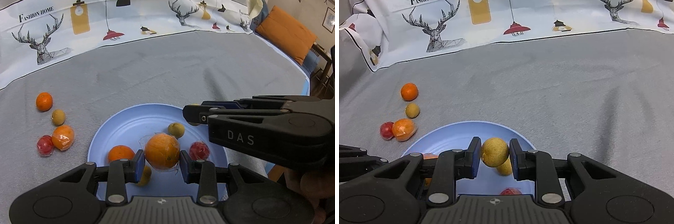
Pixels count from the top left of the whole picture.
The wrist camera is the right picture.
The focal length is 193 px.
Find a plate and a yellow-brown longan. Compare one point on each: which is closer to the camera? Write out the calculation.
Plate: pixel (456, 133), depth ≈ 27.4 cm
Yellow-brown longan: pixel (494, 152), depth ≈ 13.2 cm
Depths: 13.2 < 27.4
Answer: yellow-brown longan
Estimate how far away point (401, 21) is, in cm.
54.3
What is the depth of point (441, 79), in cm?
41.5
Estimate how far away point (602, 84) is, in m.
0.326
